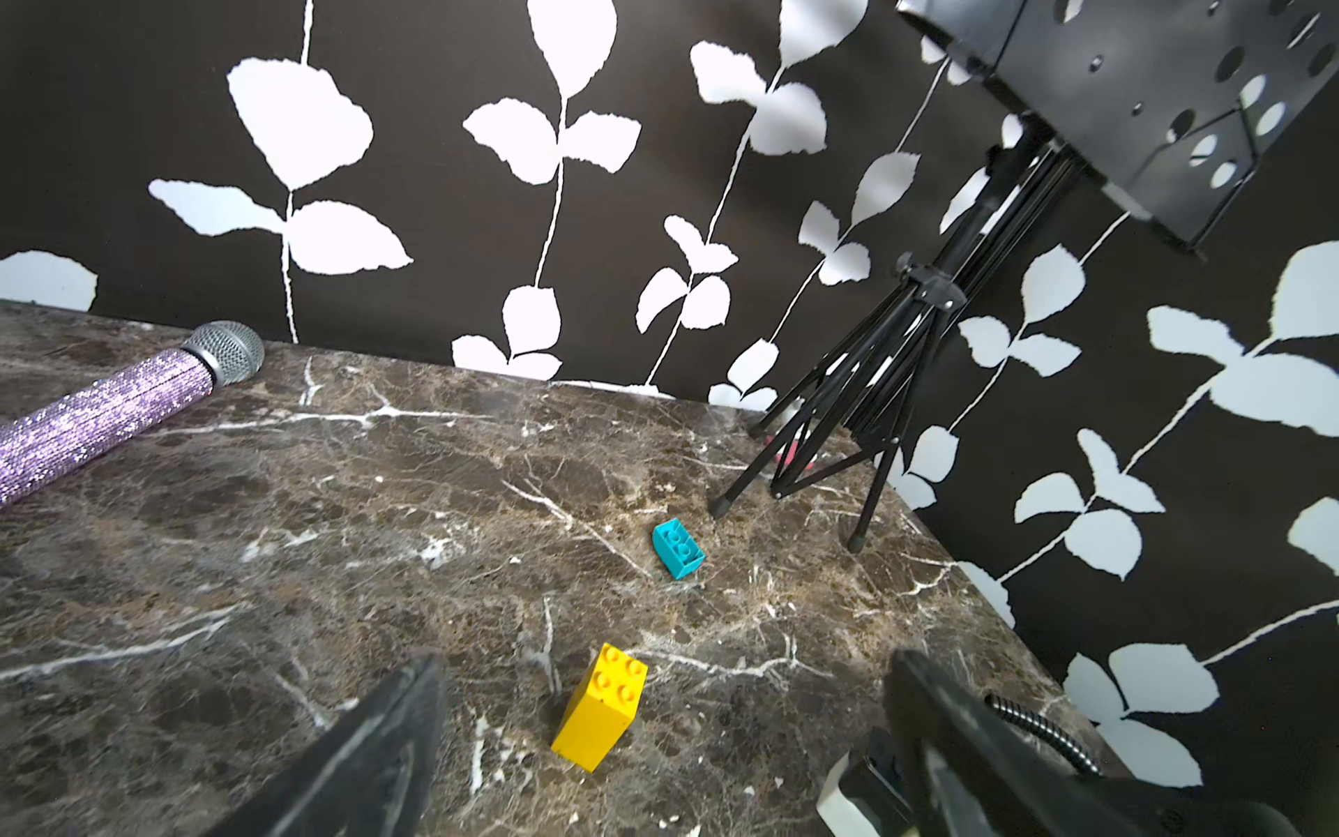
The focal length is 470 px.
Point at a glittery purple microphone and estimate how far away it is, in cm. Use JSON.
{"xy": [109, 413], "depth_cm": 31.9}
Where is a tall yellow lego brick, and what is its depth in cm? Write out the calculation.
Position in the image: (602, 706)
Edge pixels: (574, 693), (630, 726)
Size in pixels = sqrt((630 - 574)**2 + (726 - 693)**2) = 65 px
Physical size ~ 3.7 cm
Distance = focal length * physical size / size in pixels = 470 * 3.7 / 65 = 26.8 cm
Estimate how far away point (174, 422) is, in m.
0.368
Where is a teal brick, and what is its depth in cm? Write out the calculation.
Position in the image: (677, 549)
Edge pixels: (658, 525), (693, 571)
Size in pixels = sqrt((693 - 658)**2 + (571 - 525)**2) = 58 px
Physical size ~ 5.6 cm
Distance = focal length * physical size / size in pixels = 470 * 5.6 / 58 = 45.4 cm
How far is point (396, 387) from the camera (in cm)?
49.5
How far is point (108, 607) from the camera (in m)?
0.271
